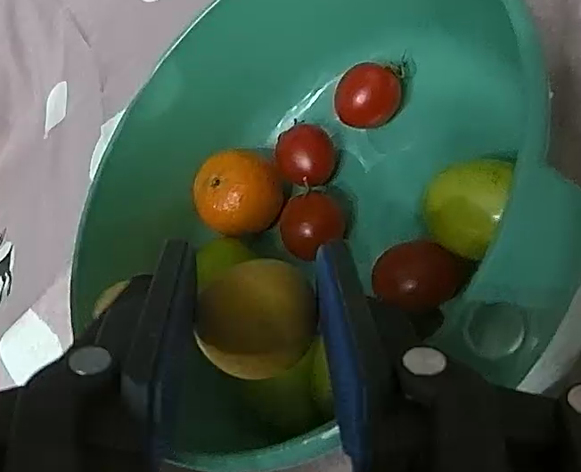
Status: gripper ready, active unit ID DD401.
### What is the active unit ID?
DD401

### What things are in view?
A green basin holding small red tomatoes, an orange fruit and several greenish or yellowish fruits, with dark gripper fingers around one fruit, on a patterned cloth.

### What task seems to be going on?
Picking up a round fruit

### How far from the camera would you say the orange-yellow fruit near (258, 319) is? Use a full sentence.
The distance between the camera and the orange-yellow fruit near (258, 319) comes out to 12.1 centimetres.

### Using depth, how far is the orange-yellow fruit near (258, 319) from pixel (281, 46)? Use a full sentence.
As the crow flies, the orange-yellow fruit near (258, 319) to pixel (281, 46) is 16.2 centimetres.

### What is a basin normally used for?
It is normally used for holding or washing things.

